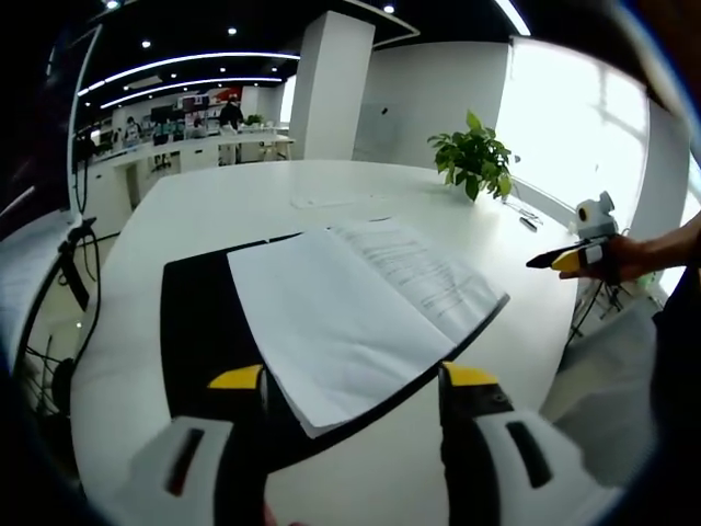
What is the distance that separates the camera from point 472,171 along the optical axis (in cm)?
77.5

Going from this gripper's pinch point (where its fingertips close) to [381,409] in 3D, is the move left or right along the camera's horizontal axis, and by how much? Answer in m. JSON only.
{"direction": "right", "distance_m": 0.022}

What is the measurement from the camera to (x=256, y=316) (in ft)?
0.783

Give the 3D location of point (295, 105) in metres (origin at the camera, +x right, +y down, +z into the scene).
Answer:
(-0.778, -2.123, 2.513)

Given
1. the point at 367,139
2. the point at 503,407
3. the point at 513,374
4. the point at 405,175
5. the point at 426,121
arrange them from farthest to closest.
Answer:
1. the point at 367,139
2. the point at 426,121
3. the point at 405,175
4. the point at 513,374
5. the point at 503,407

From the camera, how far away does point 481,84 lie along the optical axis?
1.751 m

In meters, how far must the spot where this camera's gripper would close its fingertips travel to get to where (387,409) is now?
0.096

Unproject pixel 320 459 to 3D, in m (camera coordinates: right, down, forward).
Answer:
(-0.025, 0.151, 0.128)

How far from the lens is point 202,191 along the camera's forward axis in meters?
0.556

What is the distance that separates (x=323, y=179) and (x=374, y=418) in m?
0.745

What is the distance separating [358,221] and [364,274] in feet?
0.613

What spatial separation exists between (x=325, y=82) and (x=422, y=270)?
287.5 cm

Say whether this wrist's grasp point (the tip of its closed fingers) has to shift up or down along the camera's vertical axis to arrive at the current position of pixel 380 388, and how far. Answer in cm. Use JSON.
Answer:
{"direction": "down", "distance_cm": 5.6}

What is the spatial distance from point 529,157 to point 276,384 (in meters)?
2.714

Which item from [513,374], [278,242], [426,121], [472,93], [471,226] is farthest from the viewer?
[426,121]

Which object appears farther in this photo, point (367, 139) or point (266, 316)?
point (367, 139)

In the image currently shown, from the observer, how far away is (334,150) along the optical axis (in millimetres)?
2836

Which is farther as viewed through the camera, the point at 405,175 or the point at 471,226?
the point at 405,175

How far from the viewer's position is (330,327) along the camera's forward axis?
0.243 metres

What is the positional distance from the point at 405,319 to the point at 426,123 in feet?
10.005

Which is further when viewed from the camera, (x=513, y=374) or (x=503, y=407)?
(x=513, y=374)

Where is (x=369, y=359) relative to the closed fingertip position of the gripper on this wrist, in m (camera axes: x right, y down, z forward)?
(0.013, 0.037, 0.098)

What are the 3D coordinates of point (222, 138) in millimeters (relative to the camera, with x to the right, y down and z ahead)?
(-1494, -1433, 2059)

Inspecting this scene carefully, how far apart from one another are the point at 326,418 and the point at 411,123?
332.4 cm

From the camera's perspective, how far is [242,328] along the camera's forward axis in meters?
0.222

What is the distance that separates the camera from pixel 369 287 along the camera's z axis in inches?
12.00

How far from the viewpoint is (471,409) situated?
2.52 inches
